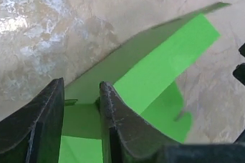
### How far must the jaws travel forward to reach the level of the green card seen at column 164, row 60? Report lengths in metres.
0.031 metres

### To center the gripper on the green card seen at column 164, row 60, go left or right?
right

